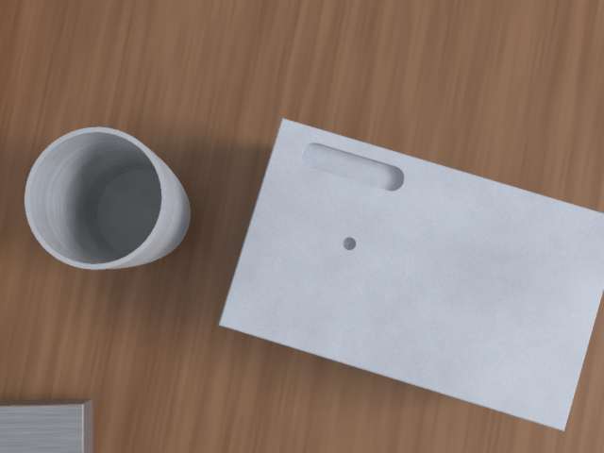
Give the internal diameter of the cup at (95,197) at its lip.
5.3cm
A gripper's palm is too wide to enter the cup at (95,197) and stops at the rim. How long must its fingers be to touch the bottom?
7.7cm
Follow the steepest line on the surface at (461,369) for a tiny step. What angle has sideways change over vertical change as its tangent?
90°
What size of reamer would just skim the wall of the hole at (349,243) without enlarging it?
0.5cm
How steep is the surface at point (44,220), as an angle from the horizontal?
89°
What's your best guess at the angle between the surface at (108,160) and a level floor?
86°
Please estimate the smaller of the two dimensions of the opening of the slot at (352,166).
1.0cm
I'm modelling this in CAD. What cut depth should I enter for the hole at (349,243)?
0.3cm
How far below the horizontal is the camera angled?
86°
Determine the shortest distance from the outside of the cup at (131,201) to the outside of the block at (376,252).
3.3cm
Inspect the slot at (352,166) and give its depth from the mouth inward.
0.4cm
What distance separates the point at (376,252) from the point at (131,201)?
14.0cm
